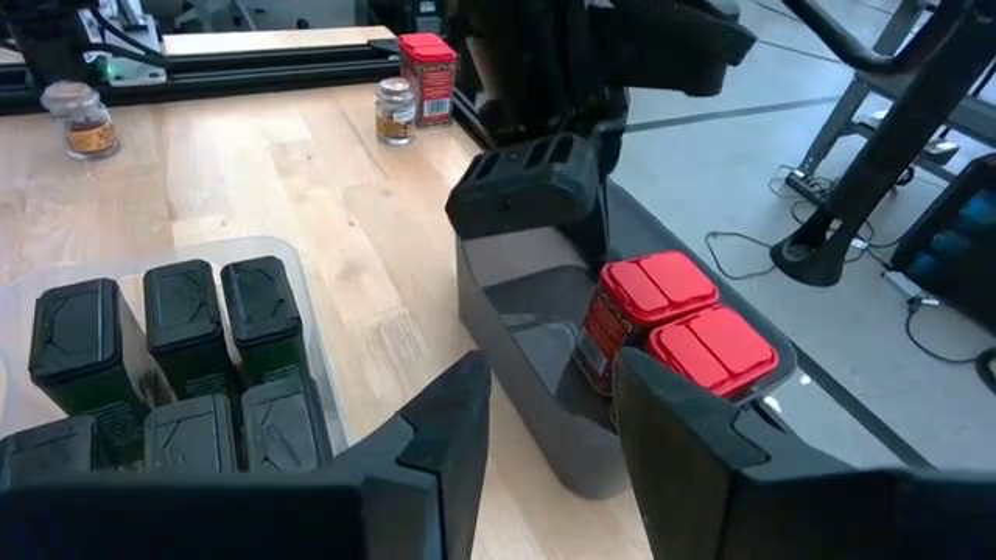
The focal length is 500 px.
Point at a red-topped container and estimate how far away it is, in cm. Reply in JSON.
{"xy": [655, 288], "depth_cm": 29.8}
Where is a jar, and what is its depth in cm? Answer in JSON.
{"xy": [70, 100], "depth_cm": 41.3}
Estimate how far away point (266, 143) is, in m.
0.502
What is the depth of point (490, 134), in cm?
24.5
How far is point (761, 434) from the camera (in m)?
0.067
